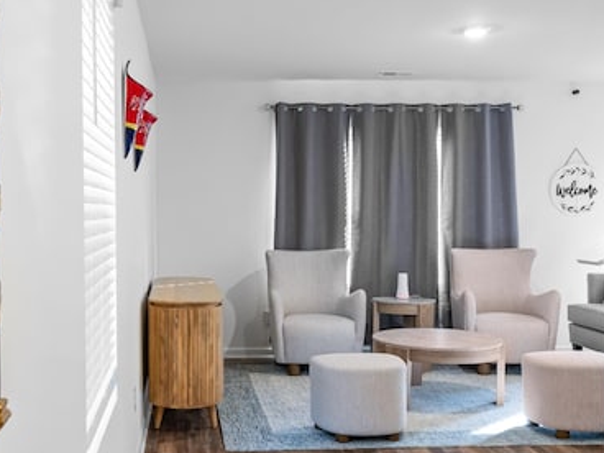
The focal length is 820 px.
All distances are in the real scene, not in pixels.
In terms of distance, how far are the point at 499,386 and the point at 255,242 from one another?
2.69 meters

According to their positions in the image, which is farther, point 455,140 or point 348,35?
point 455,140

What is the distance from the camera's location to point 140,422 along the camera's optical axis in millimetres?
4610

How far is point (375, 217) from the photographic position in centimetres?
739

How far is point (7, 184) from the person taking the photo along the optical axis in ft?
3.96

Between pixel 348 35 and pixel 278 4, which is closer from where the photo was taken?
pixel 278 4

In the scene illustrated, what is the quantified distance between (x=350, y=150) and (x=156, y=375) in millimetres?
3217

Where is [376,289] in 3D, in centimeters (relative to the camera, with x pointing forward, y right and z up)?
(737, 66, -56)

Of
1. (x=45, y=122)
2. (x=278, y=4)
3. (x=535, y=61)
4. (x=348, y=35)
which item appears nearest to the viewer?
(x=45, y=122)

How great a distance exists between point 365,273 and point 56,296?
19.2 feet

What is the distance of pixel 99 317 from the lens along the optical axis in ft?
8.98

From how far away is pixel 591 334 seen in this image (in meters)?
6.41

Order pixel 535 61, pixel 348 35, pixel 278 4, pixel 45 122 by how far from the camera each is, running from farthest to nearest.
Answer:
pixel 535 61 > pixel 348 35 > pixel 278 4 > pixel 45 122

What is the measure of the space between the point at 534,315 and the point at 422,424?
2.29 meters

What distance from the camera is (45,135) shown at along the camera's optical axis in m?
1.54

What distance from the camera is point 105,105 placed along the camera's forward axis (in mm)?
3133

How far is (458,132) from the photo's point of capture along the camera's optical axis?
7491mm

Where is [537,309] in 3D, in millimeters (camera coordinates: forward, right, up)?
(7032, 1998, -702)

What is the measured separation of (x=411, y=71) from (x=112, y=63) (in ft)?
13.6

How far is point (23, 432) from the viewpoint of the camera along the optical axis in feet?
4.29

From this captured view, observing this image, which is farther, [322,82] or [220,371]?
[322,82]

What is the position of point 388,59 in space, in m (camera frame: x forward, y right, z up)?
(6.41, 0.67, 1.30)

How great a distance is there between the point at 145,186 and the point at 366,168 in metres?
2.69
